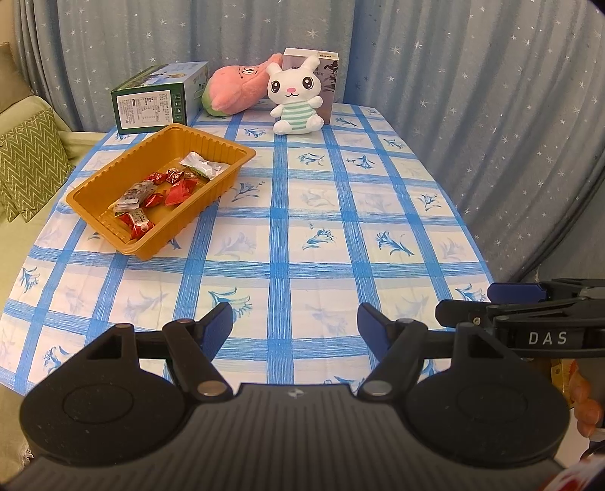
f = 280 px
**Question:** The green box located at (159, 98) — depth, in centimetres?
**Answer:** It's roughly 55.4 centimetres from the lens.

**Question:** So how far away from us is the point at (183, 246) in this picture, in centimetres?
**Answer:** It's roughly 39.1 centimetres from the lens.

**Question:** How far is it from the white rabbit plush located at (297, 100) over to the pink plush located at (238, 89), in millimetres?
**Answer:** Around 164 millimetres, point to point.

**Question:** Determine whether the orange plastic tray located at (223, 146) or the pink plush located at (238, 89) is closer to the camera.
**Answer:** The orange plastic tray.

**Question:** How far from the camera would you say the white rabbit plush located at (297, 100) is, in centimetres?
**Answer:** It's roughly 57.9 centimetres from the lens.

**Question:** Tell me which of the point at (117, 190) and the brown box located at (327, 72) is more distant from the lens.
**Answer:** The brown box located at (327, 72) is farther.

